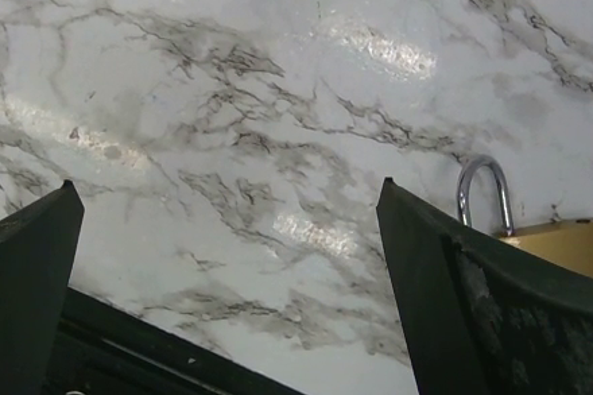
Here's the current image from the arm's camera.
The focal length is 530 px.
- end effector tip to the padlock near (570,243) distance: 0.300 m
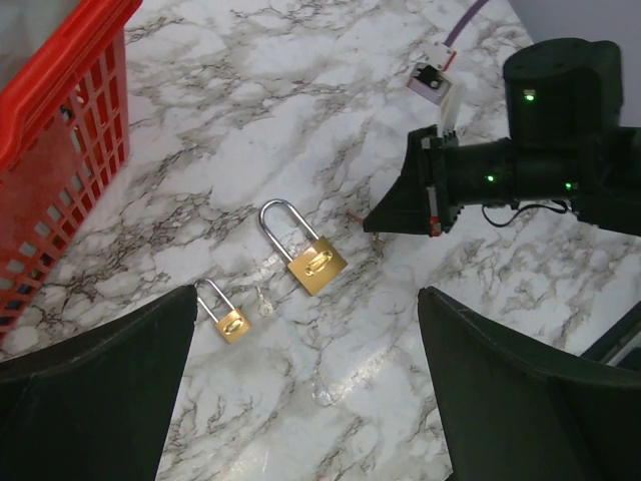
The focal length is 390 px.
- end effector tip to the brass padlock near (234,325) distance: 0.279 m
